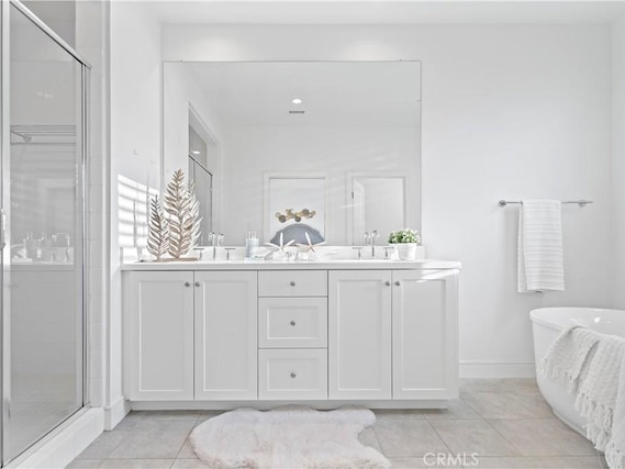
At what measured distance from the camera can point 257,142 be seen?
322 centimetres

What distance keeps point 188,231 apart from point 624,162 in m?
2.96

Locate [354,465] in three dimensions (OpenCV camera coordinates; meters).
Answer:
(0.18, 0.98, 1.97)

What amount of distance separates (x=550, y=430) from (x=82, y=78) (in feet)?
9.69

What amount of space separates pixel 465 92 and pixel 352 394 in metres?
2.20

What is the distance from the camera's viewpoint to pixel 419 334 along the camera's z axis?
2.58 metres

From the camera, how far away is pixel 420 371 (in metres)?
2.58

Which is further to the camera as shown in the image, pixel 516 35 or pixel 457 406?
pixel 516 35

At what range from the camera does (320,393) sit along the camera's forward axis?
2.56 meters

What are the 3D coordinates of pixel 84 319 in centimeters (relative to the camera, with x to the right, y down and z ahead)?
(-114, 42, 226)

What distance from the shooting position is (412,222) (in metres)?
3.25

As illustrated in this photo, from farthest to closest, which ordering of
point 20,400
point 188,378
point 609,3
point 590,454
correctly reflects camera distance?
1. point 609,3
2. point 188,378
3. point 590,454
4. point 20,400

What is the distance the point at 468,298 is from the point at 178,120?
240 cm

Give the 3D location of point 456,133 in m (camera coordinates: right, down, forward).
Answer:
(1.01, -0.71, 3.31)

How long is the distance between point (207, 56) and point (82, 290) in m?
1.87

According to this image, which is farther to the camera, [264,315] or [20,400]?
[264,315]

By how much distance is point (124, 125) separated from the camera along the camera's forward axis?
8.39ft

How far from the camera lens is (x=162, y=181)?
125 inches

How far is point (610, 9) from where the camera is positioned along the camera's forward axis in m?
3.17

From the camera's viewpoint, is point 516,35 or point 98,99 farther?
point 516,35

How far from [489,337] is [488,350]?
0.30ft

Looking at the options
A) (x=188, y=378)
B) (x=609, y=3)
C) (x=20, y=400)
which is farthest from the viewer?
(x=609, y=3)

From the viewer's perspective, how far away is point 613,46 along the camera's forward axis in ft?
10.9
